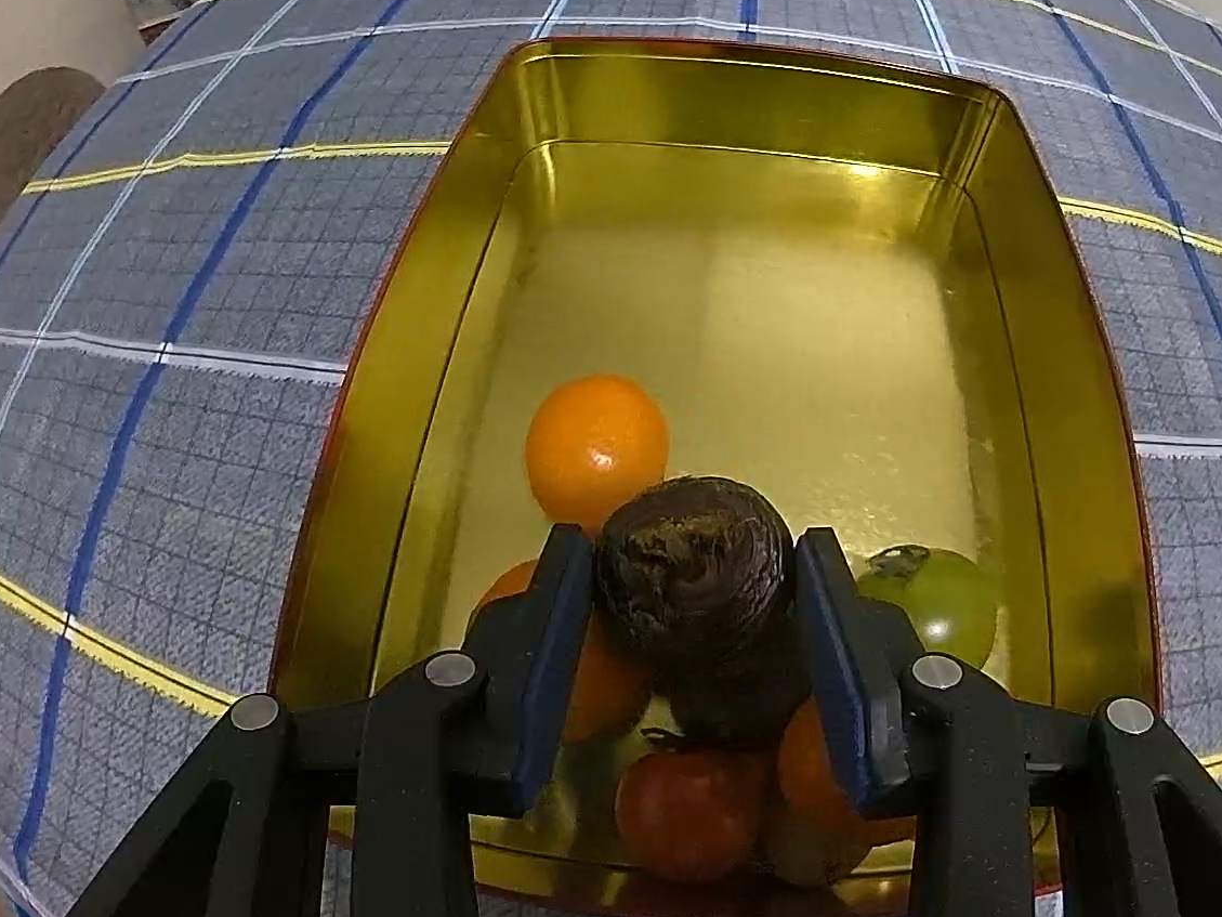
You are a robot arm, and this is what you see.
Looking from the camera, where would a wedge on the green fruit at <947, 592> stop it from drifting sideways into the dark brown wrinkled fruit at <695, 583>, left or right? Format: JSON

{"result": "left"}

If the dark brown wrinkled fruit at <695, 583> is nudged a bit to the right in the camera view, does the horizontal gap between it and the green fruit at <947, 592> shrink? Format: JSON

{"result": "yes"}

